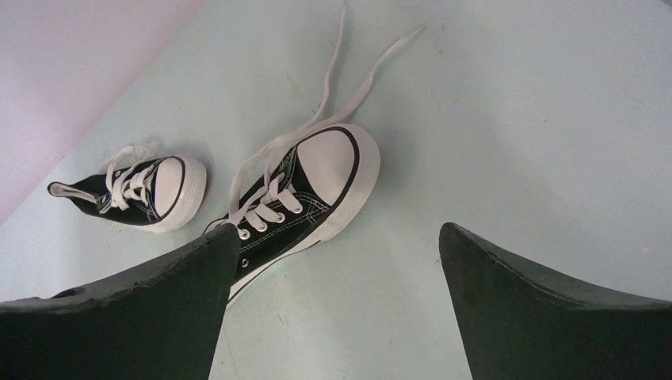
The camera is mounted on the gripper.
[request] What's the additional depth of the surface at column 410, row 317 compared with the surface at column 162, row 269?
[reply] 6.0 inches
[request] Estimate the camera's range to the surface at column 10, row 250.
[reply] 25.5 inches
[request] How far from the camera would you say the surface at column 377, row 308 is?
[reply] 10.3 inches
